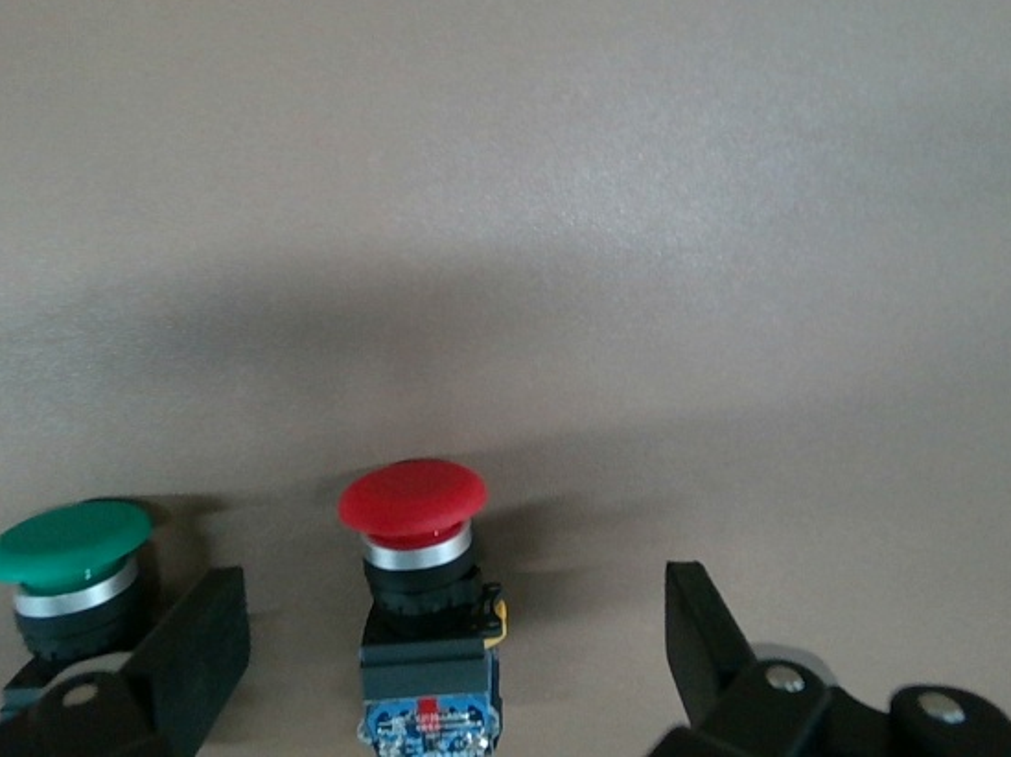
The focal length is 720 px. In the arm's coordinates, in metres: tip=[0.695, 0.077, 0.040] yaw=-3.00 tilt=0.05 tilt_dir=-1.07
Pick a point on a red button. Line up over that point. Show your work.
Red button: at (411, 503)
Spot straight below the gripper: (462, 546)
Offset right in the image ~ -0.012 m
Offset up in the image ~ 0.012 m
Image right, in the arm's axes = (cos(yaw), sin(yaw)) = (cos(-3.00), sin(-3.00)) = (-0.990, -0.141)
Image up, in the arm's axes = (-sin(yaw), cos(yaw)) = (0.141, -0.990)
Move = offset right * image right + offset up * image up = -0.012 * (-0.990, -0.141) + 0.012 * (0.141, -0.990) = (0.014, -0.010) m
New position = tip + move = (0.695, 0.077) + (0.014, -0.010) = (0.709, 0.067) m
Distance to move = sqrt(0.014**2 + (-0.010)**2) = 0.017 m
Lined up before the move (within 0.02 m)? 0.017 < 0.02, so yes
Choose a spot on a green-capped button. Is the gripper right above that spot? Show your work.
Green-capped button: at (70, 546)
Spot straight below the gripper: (462, 546)
Offset right in the image ~ -0.102 m
Offset up in the image ~ 0.000 m
Image right, in the arm's axes = (cos(yaw), sin(yaw)) = (cos(-3.00), sin(-3.00)) = (-0.990, -0.141)
Image up, in the arm's axes = (-sin(yaw), cos(yaw)) = (0.141, -0.990)
Move = offset right * image right + offset up * image up = -0.102 * (-0.990, -0.141) + 0.000 * (0.141, -0.990) = (0.101, 0.014) m
New position = tip + move = (0.695, 0.077) + (0.101, 0.014) = (0.796, 0.091) m
Distance to move = sqrt(0.101**2 + 0.014**2) = 0.102 m
Lined up (within 0.02 m)? 0.102 >= 0.02, so no
